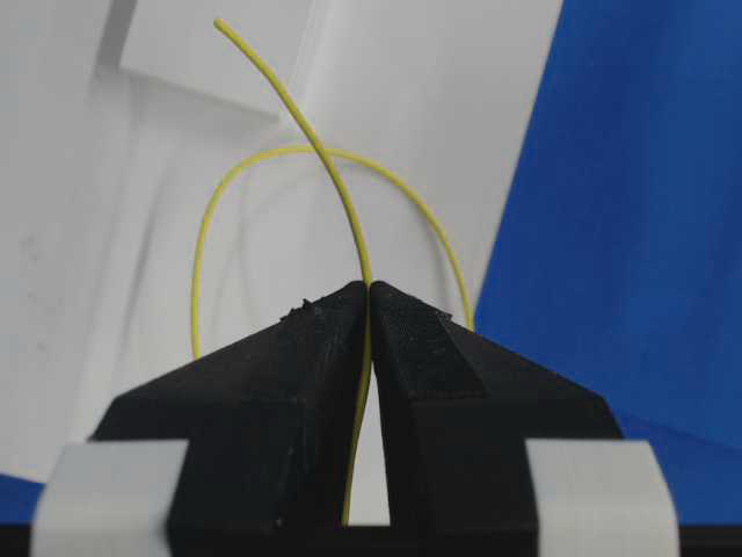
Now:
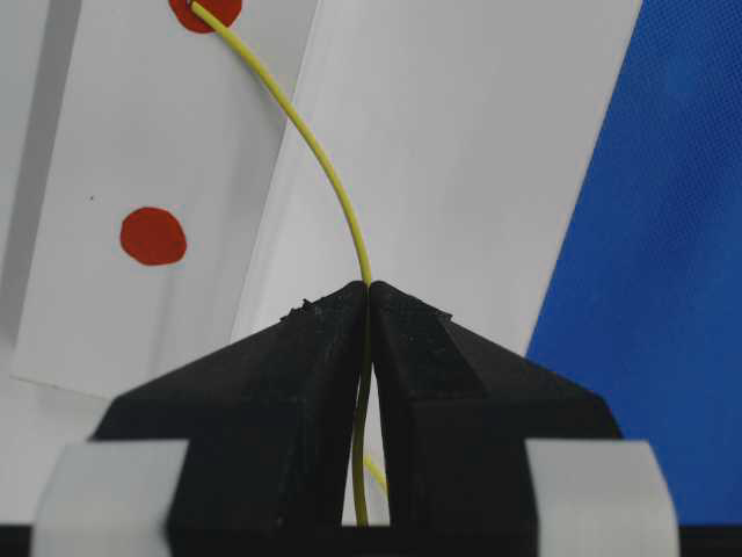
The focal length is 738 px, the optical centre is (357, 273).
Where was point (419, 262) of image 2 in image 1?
[441, 26]
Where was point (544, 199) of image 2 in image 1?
out of view
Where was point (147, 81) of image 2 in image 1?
out of view
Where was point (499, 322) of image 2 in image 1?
[505, 82]
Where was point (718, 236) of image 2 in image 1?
[675, 24]
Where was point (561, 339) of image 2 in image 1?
[556, 105]
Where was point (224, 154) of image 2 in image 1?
out of view
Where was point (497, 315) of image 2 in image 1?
[504, 76]
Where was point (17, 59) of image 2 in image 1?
out of view
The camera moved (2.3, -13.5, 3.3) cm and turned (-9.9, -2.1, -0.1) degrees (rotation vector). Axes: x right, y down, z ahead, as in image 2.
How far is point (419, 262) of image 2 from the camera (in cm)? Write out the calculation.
In image 1: (441, 26)
Lens distortion: small
Corrected for the turn = (441, 26) rotated by (9.9, 2.1, 0.1) degrees = (477, -128)
Parallax in y = -128 - 262 = -390 px
Pixels from centre = -128 - 273 = -401 px
Depth = (focal length * move down - pixels from centre * move ahead) / parallax = (738 * (-13.5) - (-401) * 3.3) / (-390) = (-9963 - (-1323.3)) / (-390) = -8639.7 / (-390) = 22.2 cm
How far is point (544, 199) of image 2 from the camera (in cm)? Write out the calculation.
In image 1: out of view, so can't triangulate
Depth by eye ≈ 22.0 cm
